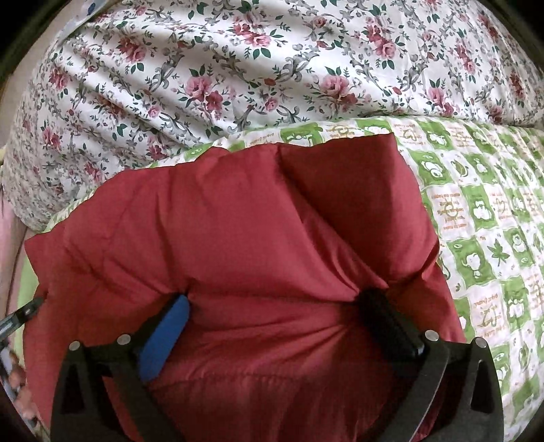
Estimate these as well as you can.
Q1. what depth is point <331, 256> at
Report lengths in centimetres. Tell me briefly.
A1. From where the picture was taken, point <331, 256> is about 10.4 centimetres away.

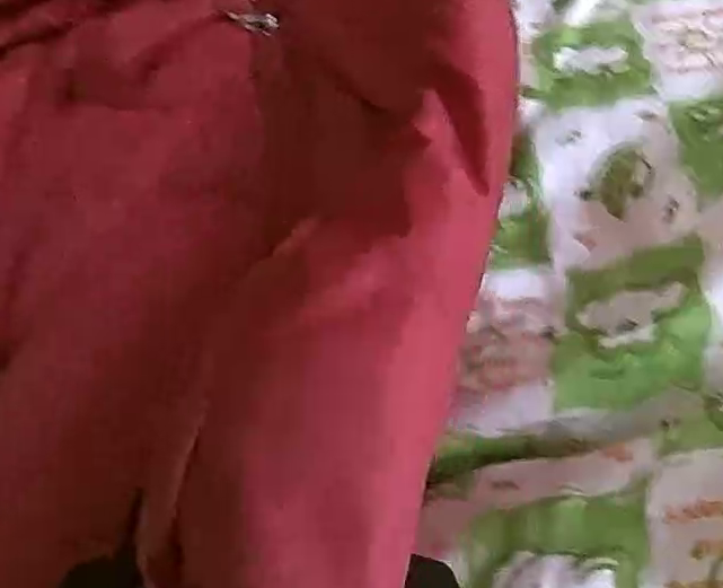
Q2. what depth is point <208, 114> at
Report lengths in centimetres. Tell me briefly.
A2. From where the picture was taken, point <208, 114> is about 23.3 centimetres away.

